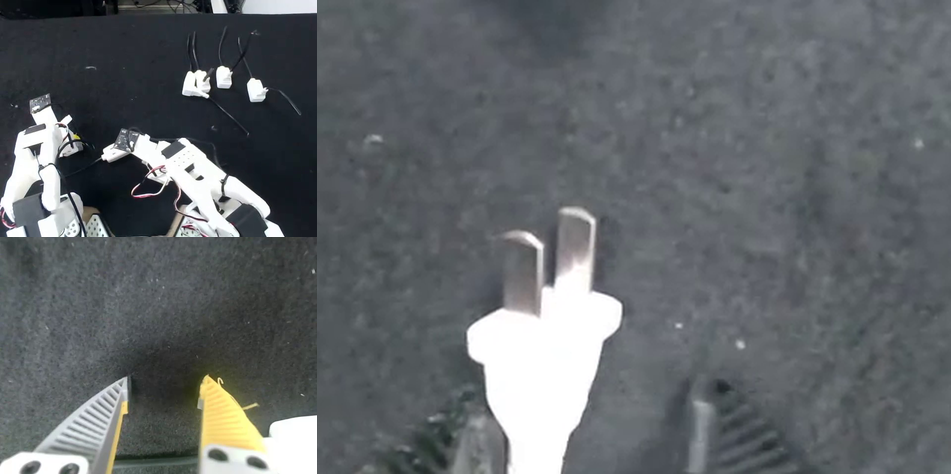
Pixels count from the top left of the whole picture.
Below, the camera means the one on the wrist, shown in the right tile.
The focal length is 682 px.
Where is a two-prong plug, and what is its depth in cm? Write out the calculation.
Location: (538, 357)
Endpoints: (466, 332), (593, 379)
Span in the image = sqrt((593 - 466)**2 + (379 - 332)**2) = 135 px
True span ~ 2.2 cm
Distance from the camera = focal length * true span / span in the image = 682 * 2.2 / 135 = 11.1 cm
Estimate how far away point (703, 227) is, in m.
0.108
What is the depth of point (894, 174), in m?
0.106
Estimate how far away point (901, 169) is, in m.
0.106
